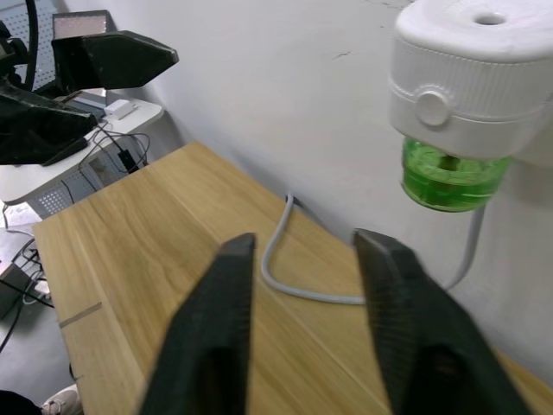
Which one is more in the foreground, the spot at pixel (134, 203) or the spot at pixel (144, 121)?
the spot at pixel (134, 203)

For this photo, is the spot at pixel (69, 124) or the spot at pixel (537, 79) closer to the camera?
the spot at pixel (537, 79)

Please tell me the depth of the spot at pixel (233, 266) as seen from the camera. Use inches.
3 in

